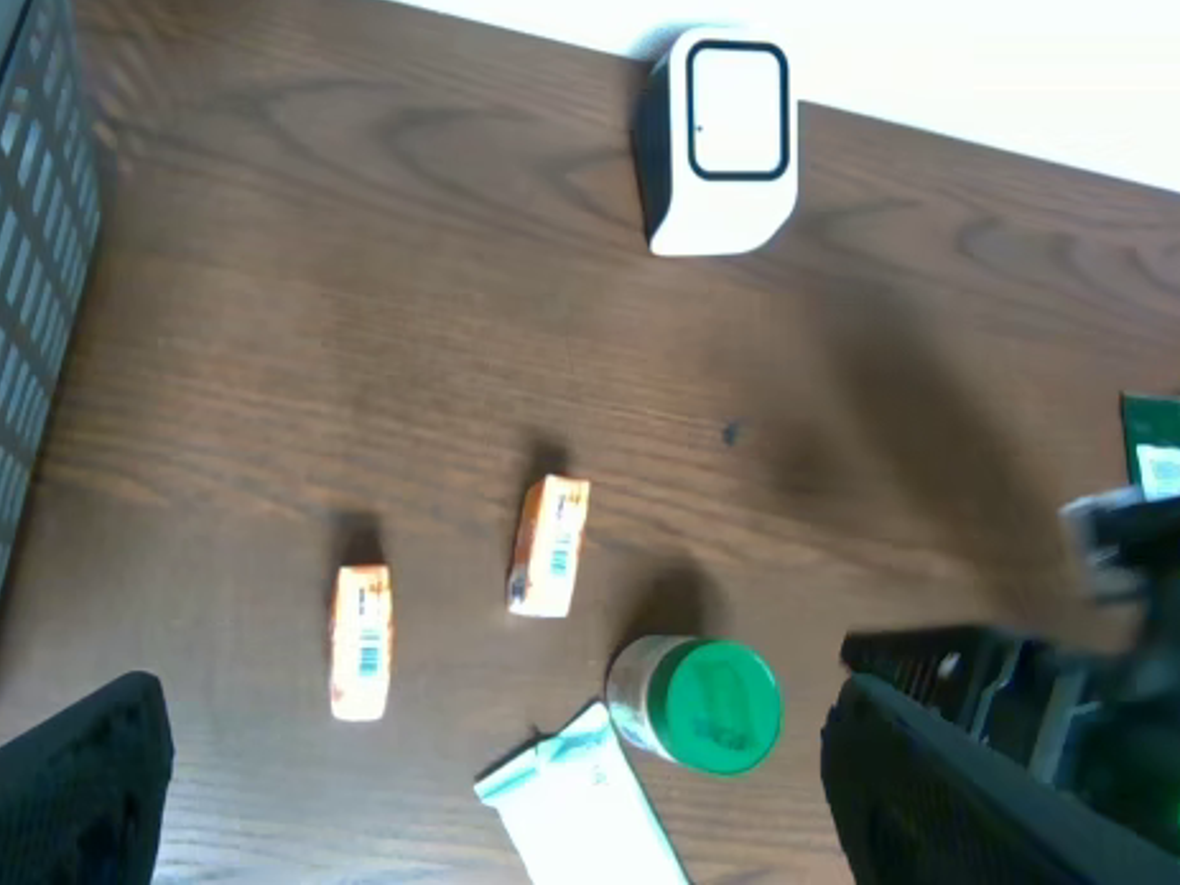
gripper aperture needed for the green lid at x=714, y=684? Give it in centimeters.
6.6

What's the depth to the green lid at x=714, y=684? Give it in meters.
0.407

